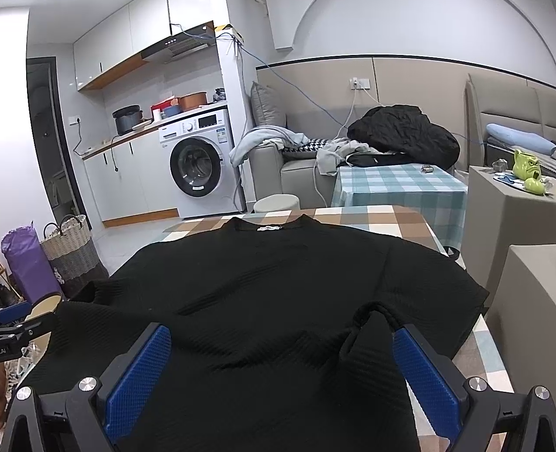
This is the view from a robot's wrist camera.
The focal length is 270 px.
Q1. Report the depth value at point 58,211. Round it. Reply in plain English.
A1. Maybe 2.4 m.

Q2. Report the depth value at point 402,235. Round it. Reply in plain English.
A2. Maybe 0.6 m.

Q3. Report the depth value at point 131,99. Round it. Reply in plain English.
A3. Maybe 2.6 m.

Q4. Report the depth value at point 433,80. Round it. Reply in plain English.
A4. Maybe 2.2 m.

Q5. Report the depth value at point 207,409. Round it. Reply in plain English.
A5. Maybe 0.2 m.

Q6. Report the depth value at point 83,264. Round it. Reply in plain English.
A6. Maybe 1.3 m.

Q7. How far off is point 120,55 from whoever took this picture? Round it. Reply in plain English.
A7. About 2.0 m.

